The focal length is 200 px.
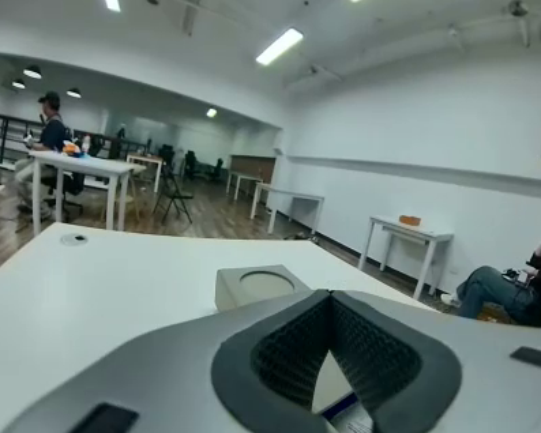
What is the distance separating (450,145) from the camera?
1.60 metres

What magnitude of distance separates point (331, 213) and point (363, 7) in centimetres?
312.0

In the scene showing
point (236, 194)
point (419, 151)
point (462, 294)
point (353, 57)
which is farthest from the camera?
point (236, 194)

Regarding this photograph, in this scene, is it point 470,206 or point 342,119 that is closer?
point 470,206

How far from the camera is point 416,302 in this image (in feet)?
1.25

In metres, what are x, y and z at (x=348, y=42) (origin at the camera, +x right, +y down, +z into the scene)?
(1.040, -2.666, 2.344)

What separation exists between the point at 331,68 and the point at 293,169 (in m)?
2.26

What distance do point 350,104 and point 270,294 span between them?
358.4cm

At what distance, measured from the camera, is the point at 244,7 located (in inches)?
91.04

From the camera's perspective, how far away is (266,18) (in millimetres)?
2443

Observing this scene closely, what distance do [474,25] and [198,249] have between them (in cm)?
294.1

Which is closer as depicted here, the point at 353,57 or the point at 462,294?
the point at 462,294

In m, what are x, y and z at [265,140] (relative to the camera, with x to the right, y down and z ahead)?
(-0.213, -2.139, 5.727)

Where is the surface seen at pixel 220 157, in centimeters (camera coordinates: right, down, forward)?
(-155.1, -173.4, 616.1)

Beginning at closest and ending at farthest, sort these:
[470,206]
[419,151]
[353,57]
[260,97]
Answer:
[470,206] < [419,151] < [353,57] < [260,97]

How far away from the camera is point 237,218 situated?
3926mm

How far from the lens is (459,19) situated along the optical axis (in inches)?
38.25

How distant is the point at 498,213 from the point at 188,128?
6698 millimetres

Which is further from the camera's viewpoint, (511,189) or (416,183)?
(416,183)

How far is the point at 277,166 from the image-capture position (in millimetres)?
4890

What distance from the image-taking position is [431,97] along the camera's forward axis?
173.8 cm

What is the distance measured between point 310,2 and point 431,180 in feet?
9.40

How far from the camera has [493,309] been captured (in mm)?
1073
